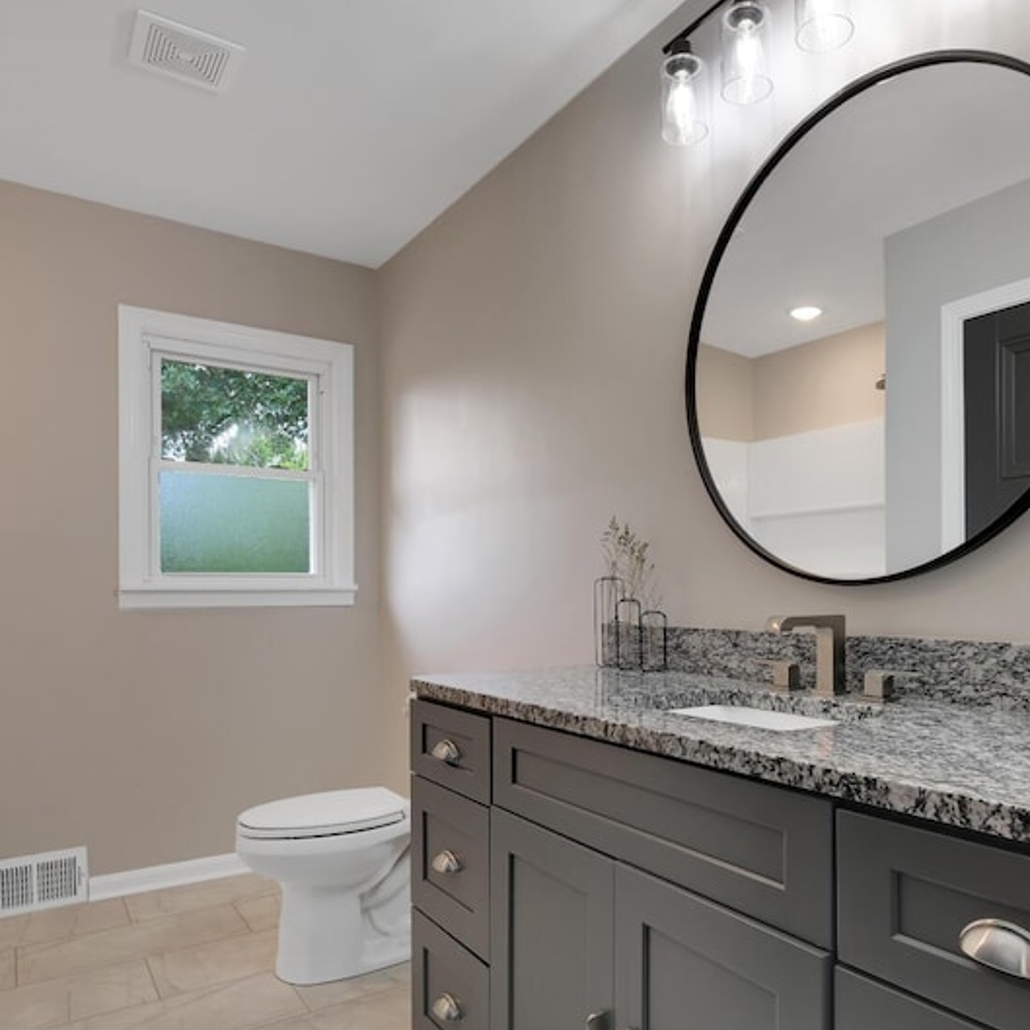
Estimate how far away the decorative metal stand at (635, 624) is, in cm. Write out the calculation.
Opposite edges: (612, 577), (612, 670)
True size ≈ 23.1 cm
Apparent size = 670 - 577 = 93 px
Focal length ≈ 870 px
Depth = focal length × true size / apparent size = 870 × 23.1 / 93 = 216.1 cm
